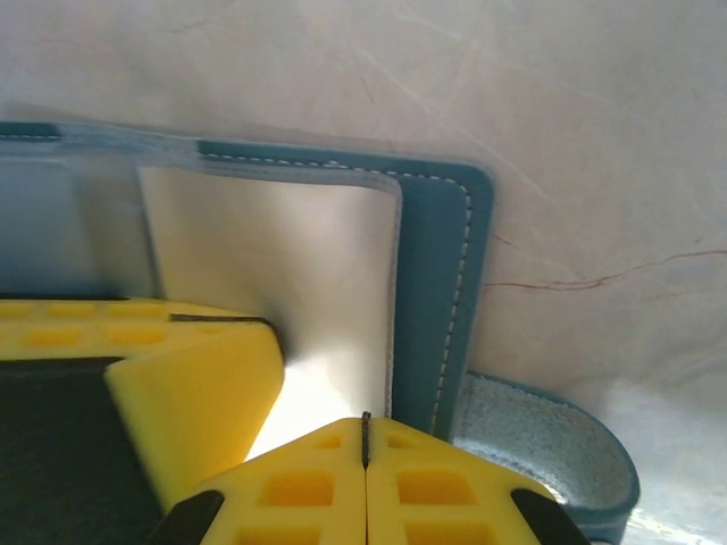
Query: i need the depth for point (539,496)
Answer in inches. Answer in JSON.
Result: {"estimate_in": 2.4}
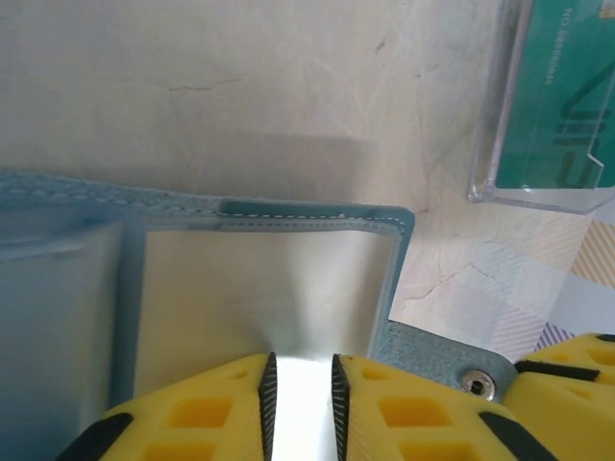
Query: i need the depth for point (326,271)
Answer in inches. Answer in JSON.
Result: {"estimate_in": 4.7}
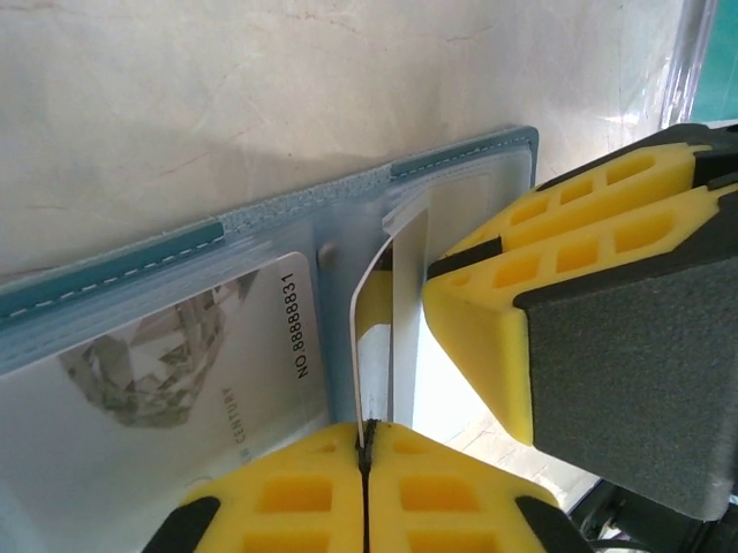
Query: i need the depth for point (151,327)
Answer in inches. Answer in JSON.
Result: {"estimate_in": 2.7}
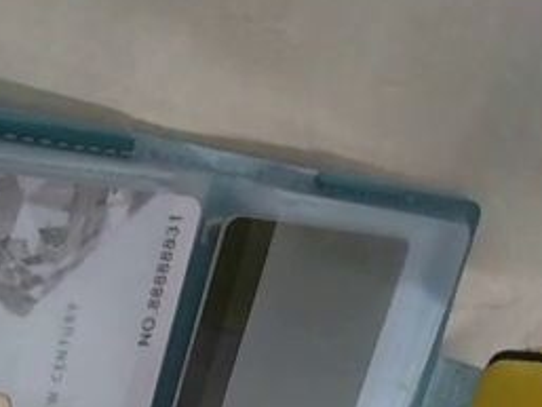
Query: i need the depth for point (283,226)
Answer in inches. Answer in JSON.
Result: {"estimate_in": 6.2}
